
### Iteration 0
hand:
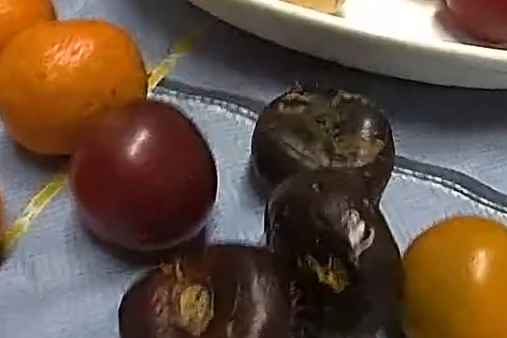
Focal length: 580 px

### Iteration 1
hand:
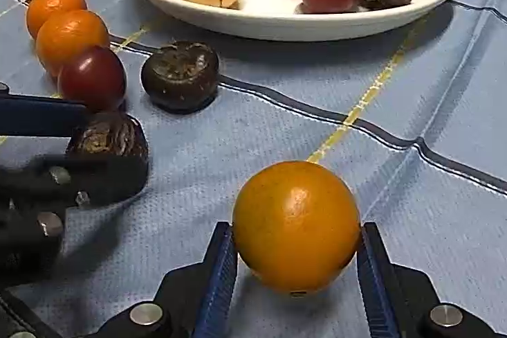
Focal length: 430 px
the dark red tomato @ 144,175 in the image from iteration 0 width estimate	3.7 centimetres
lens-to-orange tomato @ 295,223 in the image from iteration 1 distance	10.2 centimetres
